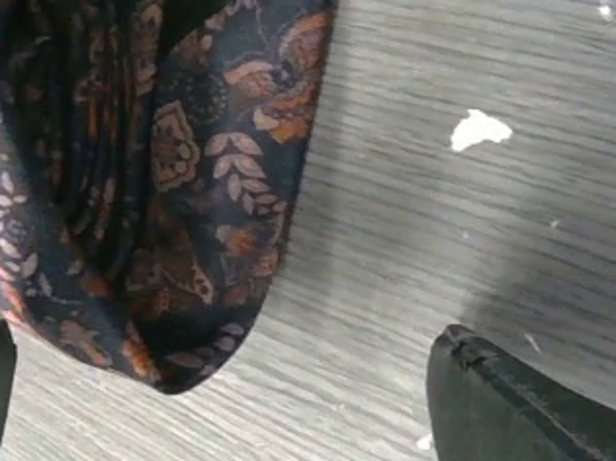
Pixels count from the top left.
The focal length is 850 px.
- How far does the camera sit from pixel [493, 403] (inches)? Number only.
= 4.5
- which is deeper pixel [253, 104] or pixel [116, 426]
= pixel [116, 426]
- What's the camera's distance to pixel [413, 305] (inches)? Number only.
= 6.3
